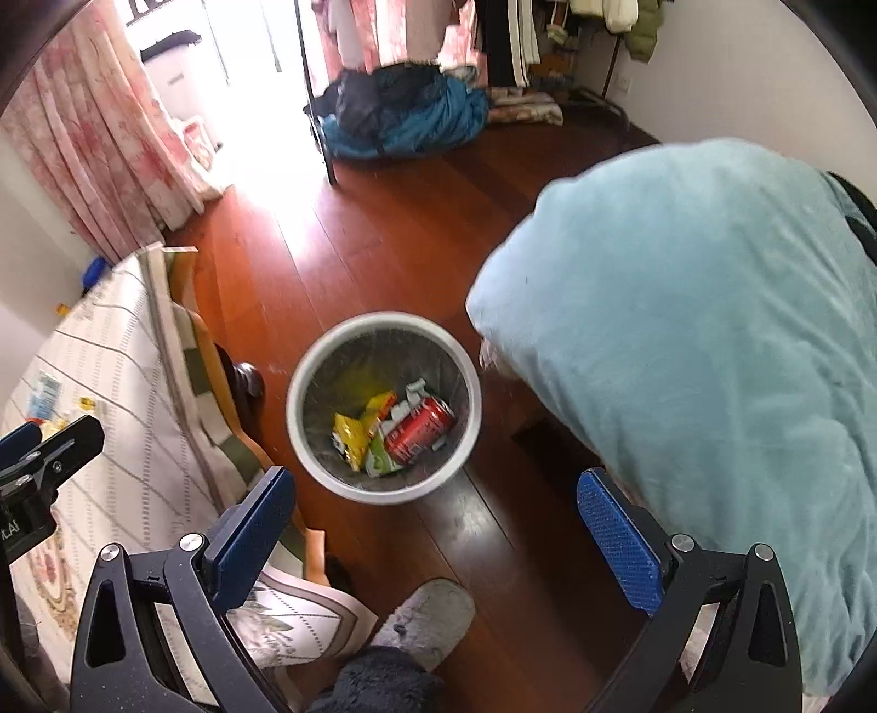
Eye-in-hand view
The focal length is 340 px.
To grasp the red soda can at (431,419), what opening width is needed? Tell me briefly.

To grasp the red soda can at (431,419), the gripper must open about 2.3in.

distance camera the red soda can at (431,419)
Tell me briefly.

Along the camera's viewing axis, the red soda can at (431,419) is 20.0in out.

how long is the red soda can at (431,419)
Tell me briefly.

The longest measurement of the red soda can at (431,419) is around 4.7in.

